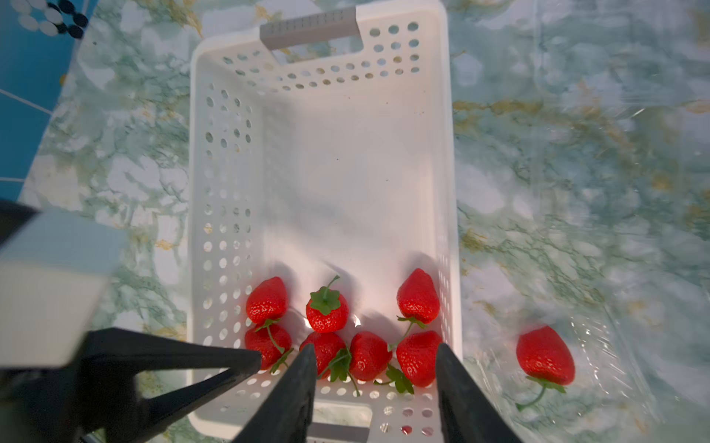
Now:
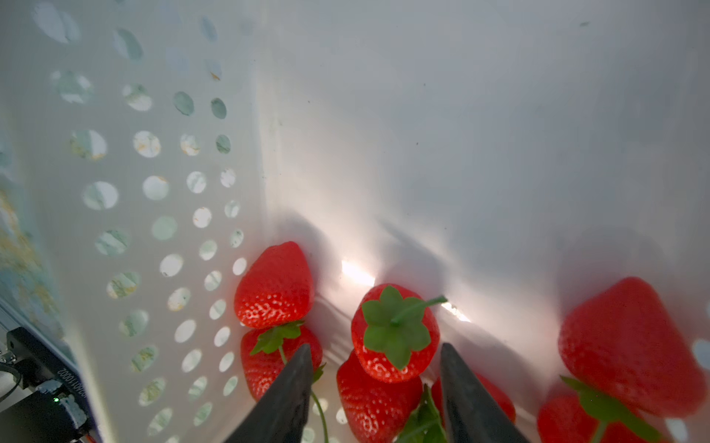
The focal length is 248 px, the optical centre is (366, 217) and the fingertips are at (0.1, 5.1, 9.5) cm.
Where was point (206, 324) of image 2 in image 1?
[231, 316]
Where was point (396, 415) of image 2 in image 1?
[328, 352]
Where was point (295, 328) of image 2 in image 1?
[277, 321]
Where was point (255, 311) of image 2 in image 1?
[257, 309]
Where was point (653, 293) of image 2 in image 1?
[424, 273]
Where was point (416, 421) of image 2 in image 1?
[339, 355]
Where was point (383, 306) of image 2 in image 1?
[319, 295]
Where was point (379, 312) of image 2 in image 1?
[317, 296]
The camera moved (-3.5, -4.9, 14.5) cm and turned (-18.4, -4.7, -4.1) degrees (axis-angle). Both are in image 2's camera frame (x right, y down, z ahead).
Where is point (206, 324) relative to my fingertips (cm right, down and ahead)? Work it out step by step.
Same point in image 1: (231, 316)
Lens distortion: small
Without the rotation = (231, 316) rotated by (18.4, 4.7, 4.1) degrees = (261, 222)
Parallax in y = 222 − 324 = -102 px
Pixels from centre = 222 − 217 = 5 px
Depth = (focal length × move down − pixels from centre × move ahead) / parallax = (248 × (-4.9) − 5 × 14.5) / (-102) = (-1215.2 − 72.5) / (-102) = -1287.7 / (-102) = 12.6 cm
Right of the camera ≈ -8.1 cm
Down from the camera ≈ 5.1 cm
From the fingertips = (right, down, depth) − fingertips = (-8.1, 5.1, 12.6) − (0.1, 5.1, 9.5) = (-8.2, 0.0, 3.1) cm
Between the fingers? no
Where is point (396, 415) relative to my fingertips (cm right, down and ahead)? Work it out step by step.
Same point in image 1: (328, 352)
Lens distortion: small
Without the rotation = (328, 352) rotated by (18.4, 4.7, 4.1) degrees = (346, 259)
Parallax in y = 259 − 415 = -156 px
Pixels from centre = 259 − 217 = 42 px
Depth = (focal length × move down − pixels from centre × move ahead) / parallax = (248 × (-4.9) − 42 × 14.5) / (-156) = (-1215.2 − 609) / (-156) = -1824.2 / (-156) = 11.7 cm
Right of the camera ≈ 1.4 cm
Down from the camera ≈ 8.7 cm
From the fingertips = (right, down, depth) − fingertips = (1.4, 8.7, 11.7) − (0.1, 5.1, 9.5) = (1.3, 3.6, 2.2) cm
Between the fingers? no
